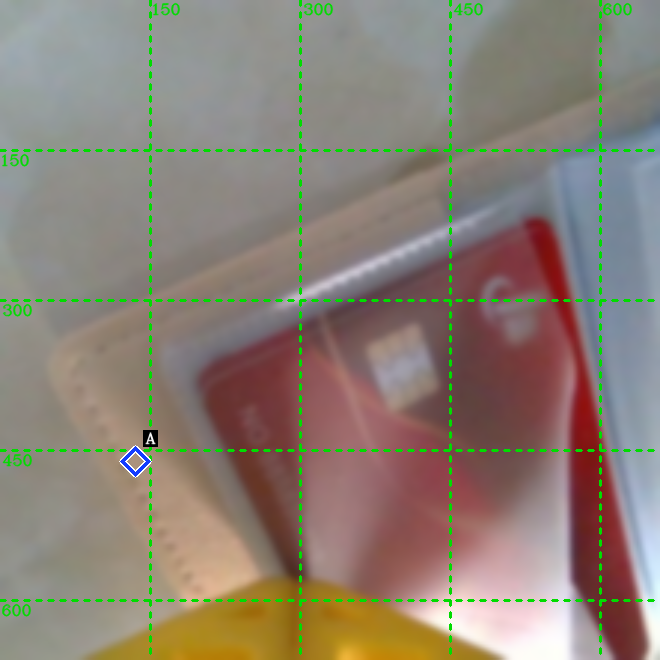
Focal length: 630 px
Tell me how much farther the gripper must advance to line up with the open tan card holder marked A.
~0.8 cm.

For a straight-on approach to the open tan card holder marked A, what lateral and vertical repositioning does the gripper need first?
Left 2.3 cm, up 2.1 cm.

